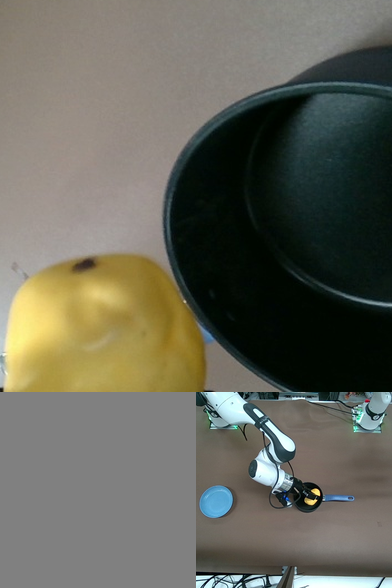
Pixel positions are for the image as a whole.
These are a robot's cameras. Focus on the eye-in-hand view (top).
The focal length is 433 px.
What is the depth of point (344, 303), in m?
0.282
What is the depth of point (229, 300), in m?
0.283
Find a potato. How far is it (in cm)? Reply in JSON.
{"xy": [106, 376], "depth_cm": 13.6}
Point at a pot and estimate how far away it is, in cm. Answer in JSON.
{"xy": [356, 239], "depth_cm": 26.0}
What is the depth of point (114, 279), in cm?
14.7
